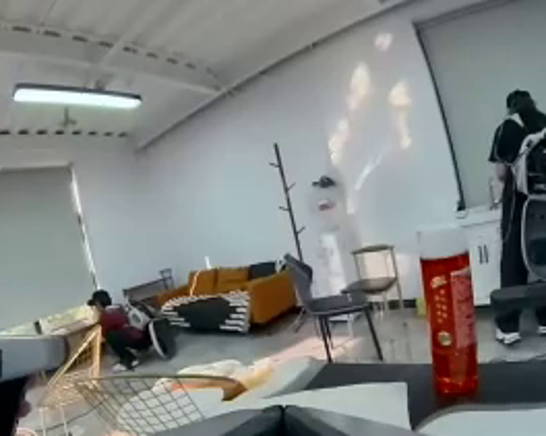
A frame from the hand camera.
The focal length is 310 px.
At what distance from the camera does the surface at <367, 21> appear?
2.75 m.
Could you check if the surface at <152, 29> is closer to the camera than 1 m? Yes or no?
No.
What's the spatial distance between the surface at <367, 21> and the surface at <67, 323>?
4.93 m.
distance from camera to the surface at <412, 416>?
0.31 m.
Could you estimate how far the surface at <228, 335> is from the camera?
3.10 m.
